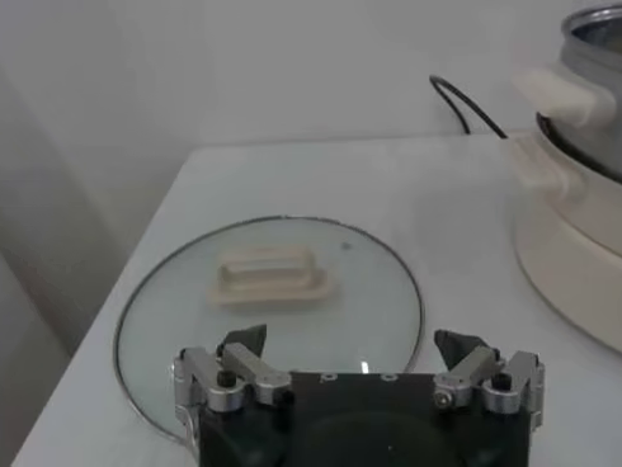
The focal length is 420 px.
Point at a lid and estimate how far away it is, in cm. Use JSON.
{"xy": [300, 274], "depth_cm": 37.6}
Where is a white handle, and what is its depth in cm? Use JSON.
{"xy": [569, 99], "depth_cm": 28.2}
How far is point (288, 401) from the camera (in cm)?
14.9
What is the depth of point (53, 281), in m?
0.829
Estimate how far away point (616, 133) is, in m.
0.283
